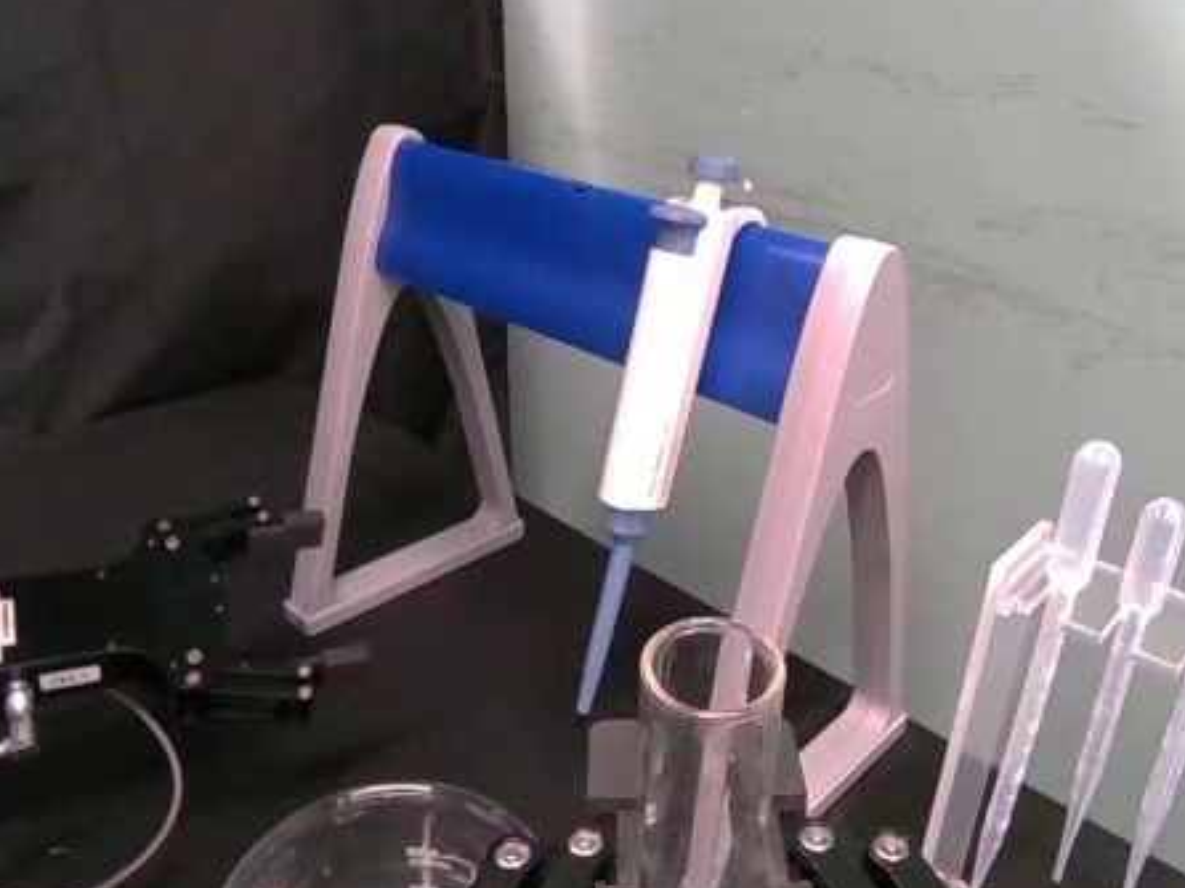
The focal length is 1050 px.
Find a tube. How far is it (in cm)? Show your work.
Pixel: (710, 676)
Endpoints: (644, 792), (771, 792)
Apparent size = 771 - 644 = 127 px
True size ~ 1.6 cm
Depth = focal length * true size / apparent size = 1050 * 1.6 / 127 = 13.2 cm
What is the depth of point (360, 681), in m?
0.57
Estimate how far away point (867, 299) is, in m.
0.37
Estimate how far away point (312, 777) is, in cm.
50.3
